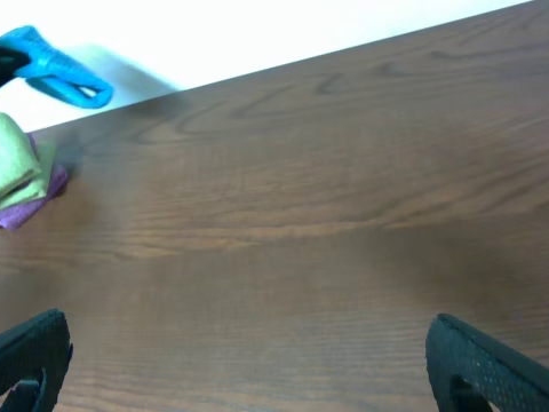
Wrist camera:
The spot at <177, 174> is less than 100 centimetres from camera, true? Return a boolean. true
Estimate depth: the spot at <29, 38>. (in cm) Roughly 47.0 centimetres from the viewpoint.
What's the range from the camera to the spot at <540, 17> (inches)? It's roughly 20.9 inches from the lens.
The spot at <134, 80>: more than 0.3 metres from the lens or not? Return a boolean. true
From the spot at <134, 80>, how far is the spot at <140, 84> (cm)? About 1.2 centimetres.
